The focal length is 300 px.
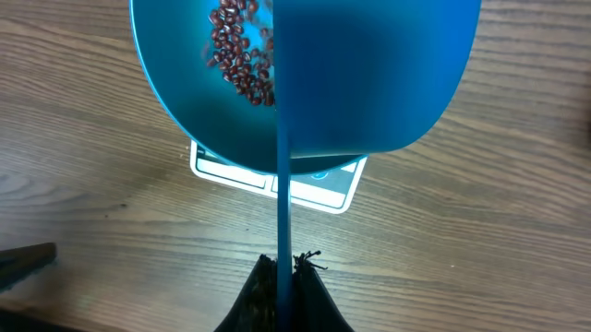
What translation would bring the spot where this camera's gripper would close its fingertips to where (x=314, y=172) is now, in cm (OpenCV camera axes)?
(1.3, -3.0, 8.7)

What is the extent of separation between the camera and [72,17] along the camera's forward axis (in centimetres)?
26.6

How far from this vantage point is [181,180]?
30.3 centimetres

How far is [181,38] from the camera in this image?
0.622ft

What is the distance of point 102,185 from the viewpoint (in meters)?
0.317

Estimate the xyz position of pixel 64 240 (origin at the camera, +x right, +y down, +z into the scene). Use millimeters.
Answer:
(-269, 89, 348)

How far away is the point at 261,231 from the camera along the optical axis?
1.014 feet

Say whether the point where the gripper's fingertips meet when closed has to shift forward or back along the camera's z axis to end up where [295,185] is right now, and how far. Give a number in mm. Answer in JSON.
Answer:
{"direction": "forward", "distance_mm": 177}

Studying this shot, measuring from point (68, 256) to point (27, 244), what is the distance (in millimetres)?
54

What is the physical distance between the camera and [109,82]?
0.920 ft

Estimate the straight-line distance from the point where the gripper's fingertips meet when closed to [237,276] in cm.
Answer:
26.1

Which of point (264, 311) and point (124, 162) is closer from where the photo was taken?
point (264, 311)

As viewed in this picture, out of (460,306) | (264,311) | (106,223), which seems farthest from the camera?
(106,223)

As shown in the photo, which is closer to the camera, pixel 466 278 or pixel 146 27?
pixel 146 27

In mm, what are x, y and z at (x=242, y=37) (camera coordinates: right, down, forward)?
(-37, -93, 218)

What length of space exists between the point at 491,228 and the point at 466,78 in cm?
14.2

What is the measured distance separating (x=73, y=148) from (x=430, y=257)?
1.251ft

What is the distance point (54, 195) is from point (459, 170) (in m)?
0.419

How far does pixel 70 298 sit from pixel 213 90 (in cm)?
35.8

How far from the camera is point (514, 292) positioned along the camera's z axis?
296 millimetres

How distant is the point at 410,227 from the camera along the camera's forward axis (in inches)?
11.37

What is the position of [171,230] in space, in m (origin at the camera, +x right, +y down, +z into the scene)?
(-0.132, 0.071, 0.324)

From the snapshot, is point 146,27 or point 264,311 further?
point 146,27

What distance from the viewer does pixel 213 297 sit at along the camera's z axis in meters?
0.346

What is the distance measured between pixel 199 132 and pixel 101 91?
0.559 ft

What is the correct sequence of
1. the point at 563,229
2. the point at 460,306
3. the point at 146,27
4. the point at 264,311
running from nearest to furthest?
the point at 264,311 → the point at 146,27 → the point at 563,229 → the point at 460,306

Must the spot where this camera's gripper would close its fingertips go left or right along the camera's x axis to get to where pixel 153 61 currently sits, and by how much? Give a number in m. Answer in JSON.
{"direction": "left", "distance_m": 0.080}
